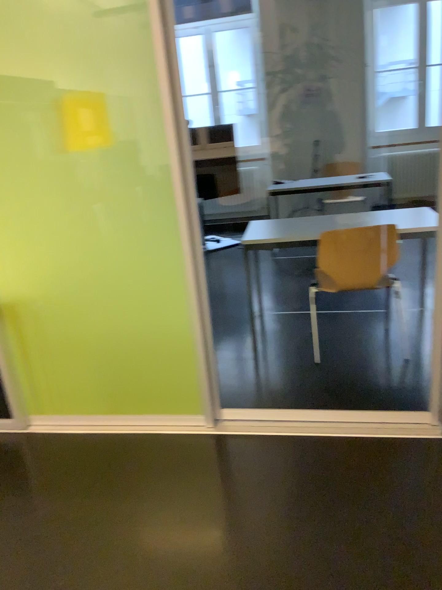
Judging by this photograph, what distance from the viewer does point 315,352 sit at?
3.07m

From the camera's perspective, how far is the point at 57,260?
7.45 ft

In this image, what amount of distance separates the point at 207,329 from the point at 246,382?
24.4 inches

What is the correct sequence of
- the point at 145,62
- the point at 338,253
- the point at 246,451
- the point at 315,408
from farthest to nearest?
the point at 338,253
the point at 315,408
the point at 246,451
the point at 145,62

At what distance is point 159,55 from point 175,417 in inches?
64.2

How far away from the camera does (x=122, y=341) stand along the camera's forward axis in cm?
236

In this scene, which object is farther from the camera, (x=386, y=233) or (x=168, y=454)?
(x=386, y=233)

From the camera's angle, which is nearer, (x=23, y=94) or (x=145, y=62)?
(x=145, y=62)

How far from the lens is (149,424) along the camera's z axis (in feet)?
8.04

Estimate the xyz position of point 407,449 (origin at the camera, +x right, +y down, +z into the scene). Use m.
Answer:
(0.82, 0.70, 2.13)

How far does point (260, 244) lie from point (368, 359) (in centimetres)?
96

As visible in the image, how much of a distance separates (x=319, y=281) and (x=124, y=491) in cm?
155

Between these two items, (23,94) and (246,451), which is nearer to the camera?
(23,94)

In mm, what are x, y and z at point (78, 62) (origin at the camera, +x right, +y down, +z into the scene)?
(-567, -904, 1961)

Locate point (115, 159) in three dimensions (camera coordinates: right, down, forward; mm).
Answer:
(-443, -547, 2072)

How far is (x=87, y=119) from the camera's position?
203 centimetres

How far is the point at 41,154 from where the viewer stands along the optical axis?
6.93 ft

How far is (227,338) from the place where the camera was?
3404 millimetres

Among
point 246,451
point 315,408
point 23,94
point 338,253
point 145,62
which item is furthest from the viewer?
point 338,253

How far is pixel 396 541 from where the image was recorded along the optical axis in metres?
1.67

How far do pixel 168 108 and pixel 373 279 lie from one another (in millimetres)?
1522

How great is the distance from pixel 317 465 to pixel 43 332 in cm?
143

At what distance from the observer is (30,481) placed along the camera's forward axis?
2.18 m
